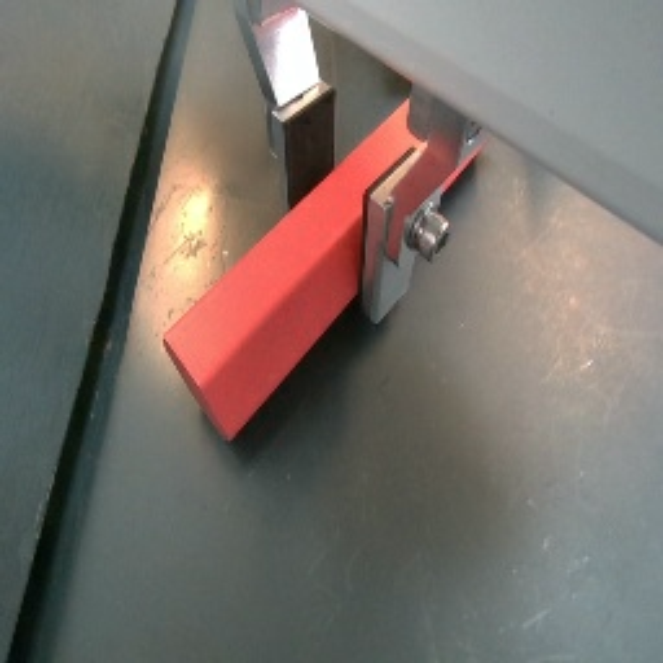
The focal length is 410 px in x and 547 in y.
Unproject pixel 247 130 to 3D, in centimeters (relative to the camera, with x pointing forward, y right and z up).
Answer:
(19.8, -3.8, 7.4)

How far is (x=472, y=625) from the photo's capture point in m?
0.108

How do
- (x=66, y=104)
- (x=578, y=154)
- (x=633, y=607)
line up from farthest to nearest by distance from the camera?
1. (x=66, y=104)
2. (x=633, y=607)
3. (x=578, y=154)

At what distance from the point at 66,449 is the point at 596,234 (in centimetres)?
20.4

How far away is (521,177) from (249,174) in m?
0.122

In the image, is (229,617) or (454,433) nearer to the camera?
(229,617)

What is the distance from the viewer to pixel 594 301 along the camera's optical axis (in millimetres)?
150

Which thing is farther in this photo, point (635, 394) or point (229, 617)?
point (635, 394)

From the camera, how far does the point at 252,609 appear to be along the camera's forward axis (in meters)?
0.111

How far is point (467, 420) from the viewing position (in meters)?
0.132

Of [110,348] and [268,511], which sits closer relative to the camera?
[268,511]

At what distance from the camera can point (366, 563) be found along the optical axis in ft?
0.378

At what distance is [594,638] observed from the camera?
0.106m

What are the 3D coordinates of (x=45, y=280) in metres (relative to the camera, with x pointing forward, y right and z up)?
(0.133, -0.092, 0.013)

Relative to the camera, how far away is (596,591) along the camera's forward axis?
110 mm

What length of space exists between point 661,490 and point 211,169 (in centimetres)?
19.1

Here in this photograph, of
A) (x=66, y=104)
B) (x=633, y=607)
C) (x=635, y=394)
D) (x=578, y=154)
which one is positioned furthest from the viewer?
(x=66, y=104)

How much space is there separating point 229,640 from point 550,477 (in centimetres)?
10.1

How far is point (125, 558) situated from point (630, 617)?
141 mm

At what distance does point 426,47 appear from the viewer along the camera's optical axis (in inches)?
2.80

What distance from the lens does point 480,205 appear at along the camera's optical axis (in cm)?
17.2

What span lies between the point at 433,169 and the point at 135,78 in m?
0.151

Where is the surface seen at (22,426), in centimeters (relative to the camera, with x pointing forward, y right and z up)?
(11.6, -8.8, -2.1)
